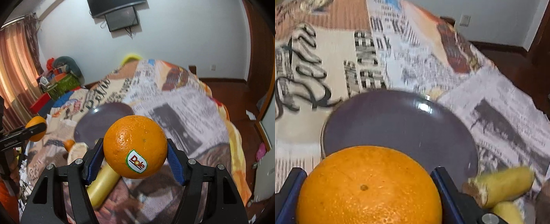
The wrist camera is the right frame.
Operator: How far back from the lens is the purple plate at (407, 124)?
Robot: Looks like 32.7 centimetres.
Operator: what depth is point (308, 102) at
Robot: 31.0 centimetres, roughly.
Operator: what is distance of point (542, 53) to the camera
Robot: Its depth is about 206.5 centimetres.
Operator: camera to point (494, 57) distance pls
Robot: Somewhere near 207.3 centimetres.
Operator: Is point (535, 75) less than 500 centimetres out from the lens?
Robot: yep
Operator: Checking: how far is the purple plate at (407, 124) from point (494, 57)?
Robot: The distance is about 197.1 centimetres.
